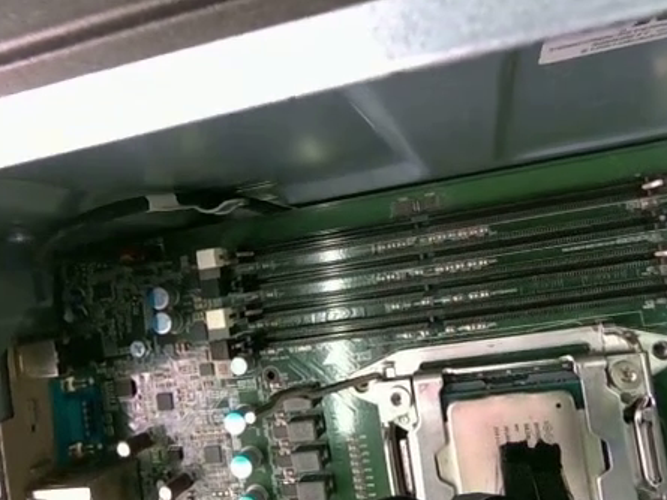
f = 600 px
The range from the camera to the seemingly closed cover at pixel (424, 424) is 18.7 cm.
The cpu at pixel (507, 424) lies at a distance from the surface at (296, 243) of about 8.9 cm.
The picture puts the cpu at pixel (507, 424) at a depth of 18.1 cm.
Between the surface at (583, 316) and the surface at (134, 240), the one lying at greater depth is the surface at (134, 240).
The depth at the surface at (481, 397) is 18.3 cm.
